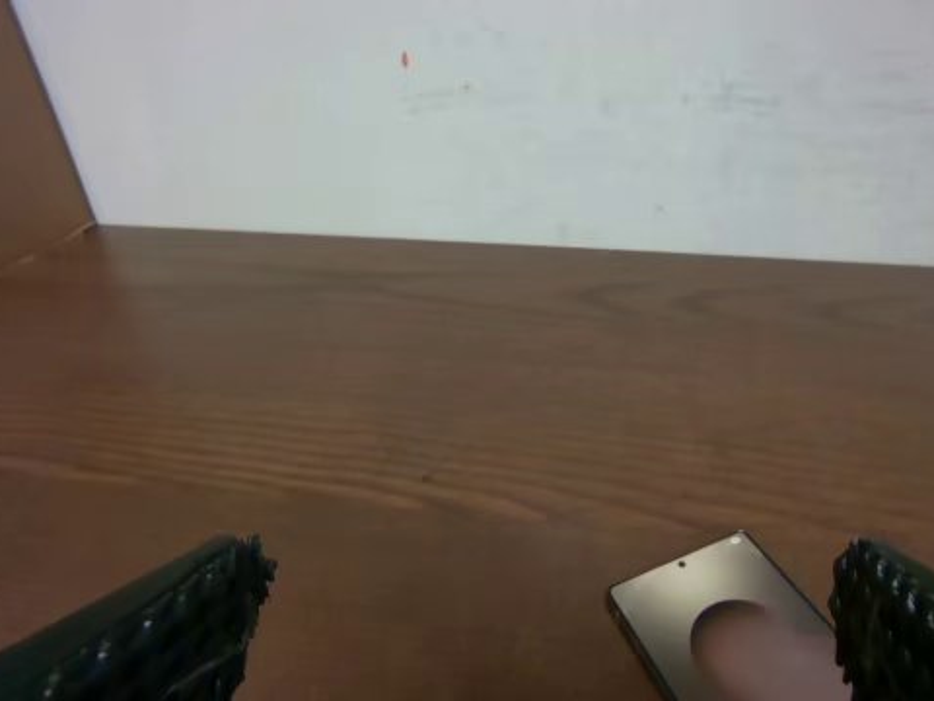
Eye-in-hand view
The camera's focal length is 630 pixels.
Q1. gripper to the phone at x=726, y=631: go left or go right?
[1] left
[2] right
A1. [2] right

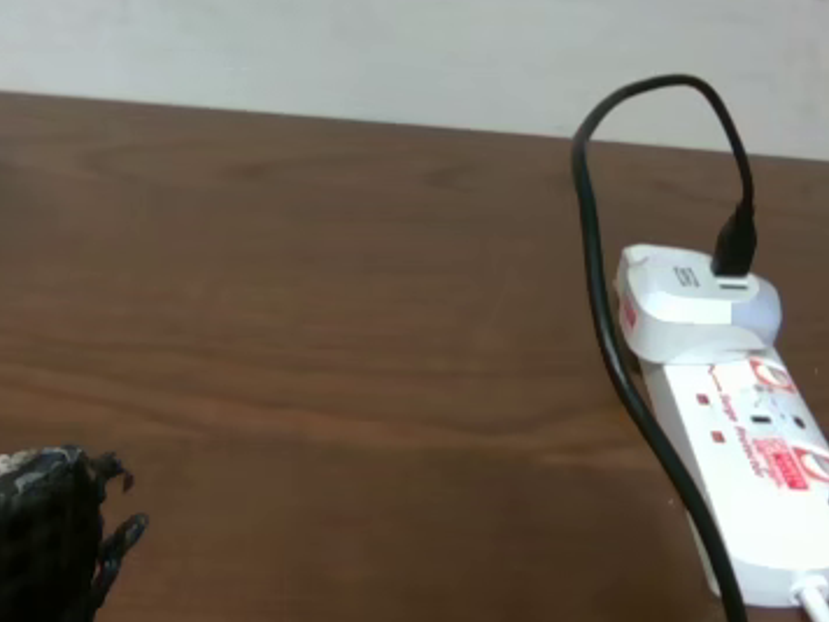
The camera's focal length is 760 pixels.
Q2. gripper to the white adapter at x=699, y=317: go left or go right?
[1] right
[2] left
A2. [1] right

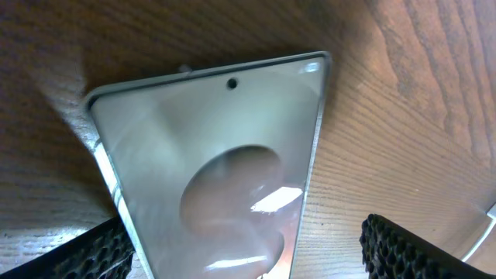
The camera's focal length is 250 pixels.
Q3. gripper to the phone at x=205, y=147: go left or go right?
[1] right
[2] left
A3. [2] left

